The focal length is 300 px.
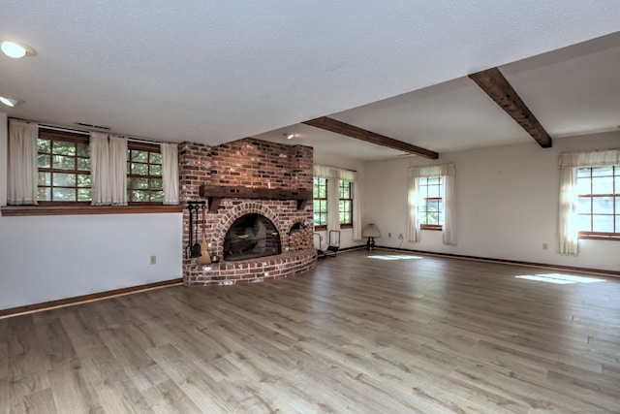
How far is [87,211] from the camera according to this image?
390 cm

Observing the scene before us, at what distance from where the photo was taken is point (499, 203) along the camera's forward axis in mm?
6395

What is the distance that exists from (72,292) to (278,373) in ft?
10.6

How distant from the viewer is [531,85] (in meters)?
3.14

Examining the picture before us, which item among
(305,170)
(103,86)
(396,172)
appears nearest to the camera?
(103,86)

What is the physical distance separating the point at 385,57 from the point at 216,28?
1.11 meters

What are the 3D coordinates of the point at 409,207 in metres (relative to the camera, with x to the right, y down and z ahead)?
(2.52, 0.02, 7.67)

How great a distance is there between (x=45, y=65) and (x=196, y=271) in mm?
3136

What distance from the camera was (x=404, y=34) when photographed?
1796 mm

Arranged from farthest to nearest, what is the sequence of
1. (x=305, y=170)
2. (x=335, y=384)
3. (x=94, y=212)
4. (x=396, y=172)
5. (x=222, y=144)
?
(x=396, y=172) → (x=305, y=170) → (x=222, y=144) → (x=94, y=212) → (x=335, y=384)

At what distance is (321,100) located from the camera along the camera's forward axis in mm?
2924

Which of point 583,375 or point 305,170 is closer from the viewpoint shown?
point 583,375

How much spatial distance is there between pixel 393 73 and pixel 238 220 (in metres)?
3.90

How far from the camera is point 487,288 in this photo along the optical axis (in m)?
4.39

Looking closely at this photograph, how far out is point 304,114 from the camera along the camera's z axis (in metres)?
3.37

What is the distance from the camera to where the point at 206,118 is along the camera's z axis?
3492 millimetres

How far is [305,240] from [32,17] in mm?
4992

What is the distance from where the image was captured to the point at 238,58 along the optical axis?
209cm

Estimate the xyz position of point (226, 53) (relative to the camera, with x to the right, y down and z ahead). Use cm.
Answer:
(-56, -102, 202)

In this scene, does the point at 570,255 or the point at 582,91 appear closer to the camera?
the point at 582,91

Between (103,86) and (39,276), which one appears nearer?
(103,86)

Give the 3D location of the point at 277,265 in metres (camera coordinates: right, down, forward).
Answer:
(-0.54, 0.96, 5.00)

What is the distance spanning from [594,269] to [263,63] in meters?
6.63
